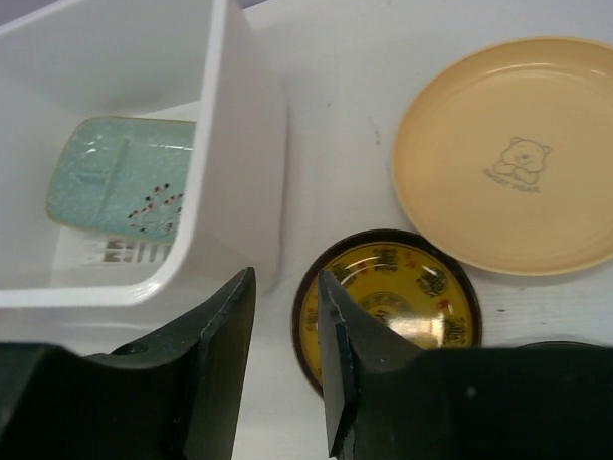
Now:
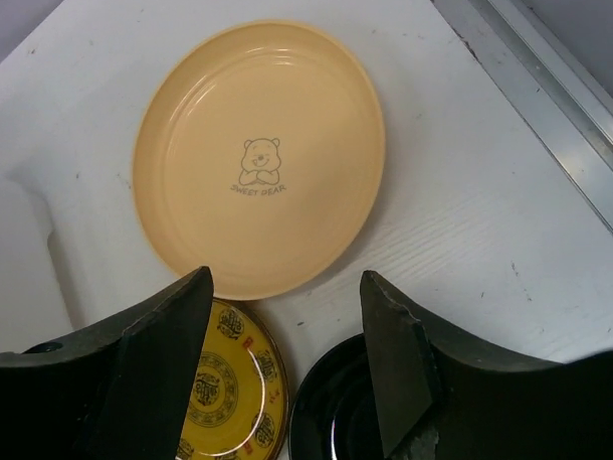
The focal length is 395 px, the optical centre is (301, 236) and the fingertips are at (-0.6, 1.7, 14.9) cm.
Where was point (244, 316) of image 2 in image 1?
[454, 280]
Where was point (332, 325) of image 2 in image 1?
[534, 325]
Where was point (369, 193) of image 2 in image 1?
out of view
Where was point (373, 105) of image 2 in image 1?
out of view
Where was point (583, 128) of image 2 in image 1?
out of view
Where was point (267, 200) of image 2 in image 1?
[516, 195]
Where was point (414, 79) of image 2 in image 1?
out of view
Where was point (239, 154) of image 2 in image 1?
[503, 146]
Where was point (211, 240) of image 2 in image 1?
[442, 204]
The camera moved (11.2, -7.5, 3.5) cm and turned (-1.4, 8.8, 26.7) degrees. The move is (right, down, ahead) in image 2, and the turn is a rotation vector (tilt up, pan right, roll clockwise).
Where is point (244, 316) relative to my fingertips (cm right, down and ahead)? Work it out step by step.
Same point in image 1: (454, 280)
Lens distortion: small
With the camera's turn undone = (454, 280) rotated by (1.4, -8.8, -26.7) degrees = (391, 212)
Shift in x = 391 − 244 = 147 px
Pixels from centre = 391 − 301 = 90 px
Depth = (focal length × move right − pixels from centre × move ahead) / shift = (395 × 11.2 − 90 × 3.5) / 147 = (4424 − 315) / 147 = 4109 / 147 = 28.0 cm
Right of the camera = (x − centre x) × depth / focal length = (244 − 301) × 28.0 / 395 = -4.0 cm
Down from the camera = (y − centre y) × depth / focal length = (316 − 236) × 28.0 / 395 = 5.7 cm
Offset = (right, down, depth) − fingertips = (-4.0, 5.7, 28.0) − (-0.6, 1.7, 14.9) = (-3.4, 4.0, 13.1) cm
Between the fingers? no
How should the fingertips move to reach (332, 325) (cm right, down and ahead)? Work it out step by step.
Same point in image 1: (534, 325)
Lens distortion: small
With the camera's turn undone = (534, 325) rotated by (1.4, -8.8, -26.7) degrees = (471, 217)
Shift in x = 471 − 332 = 139 px
Pixels from centre = 471 − 301 = 170 px
Depth = (focal length × move right − pixels from centre × move ahead) / shift = (395 × 11.2 − 170 × 3.5) / 139 = (4424 − 595) / 139 = 3829 / 139 = 27.5 cm
Right of the camera = (x − centre x) × depth / focal length = (332 − 301) × 27.5 / 395 = 2.2 cm
Down from the camera = (y − centre y) × depth / focal length = (325 − 236) × 27.5 / 395 = 6.2 cm
Offset = (right, down, depth) − fingertips = (2.2, 6.2, 27.5) − (-0.6, 1.7, 14.9) = (2.8, 4.5, 12.6) cm
Between the fingers? no
